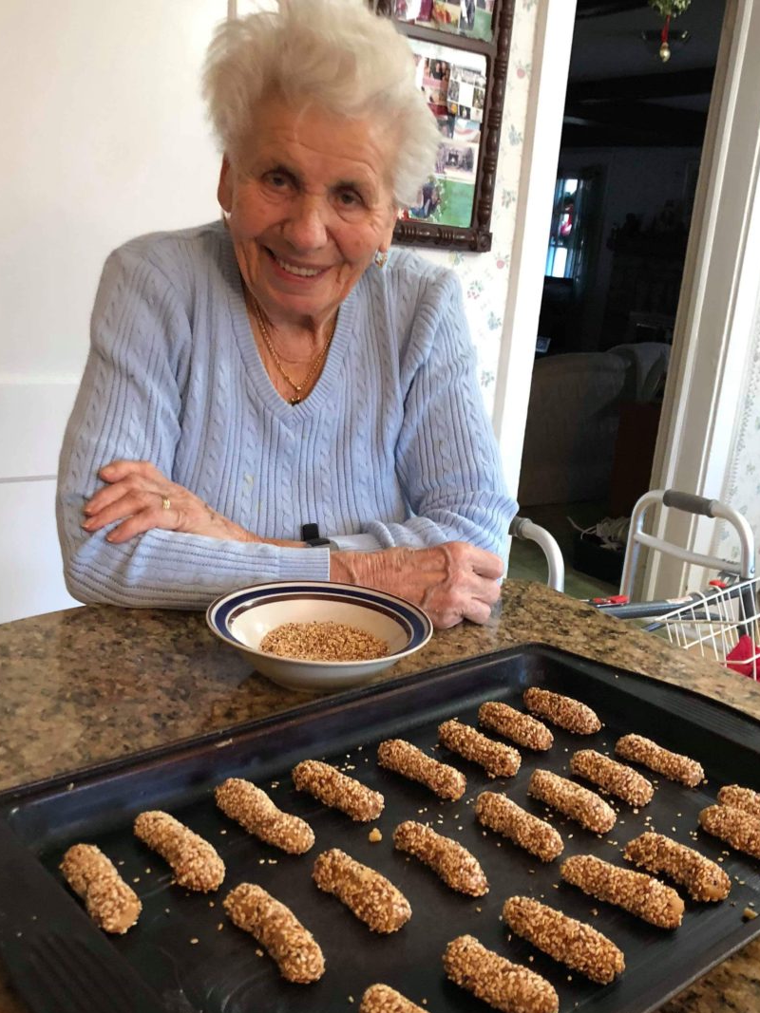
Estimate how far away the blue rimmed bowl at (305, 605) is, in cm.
108.9
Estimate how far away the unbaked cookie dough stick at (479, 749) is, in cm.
91.4
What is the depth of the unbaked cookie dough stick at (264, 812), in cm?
77.0
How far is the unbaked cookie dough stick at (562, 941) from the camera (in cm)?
66.3
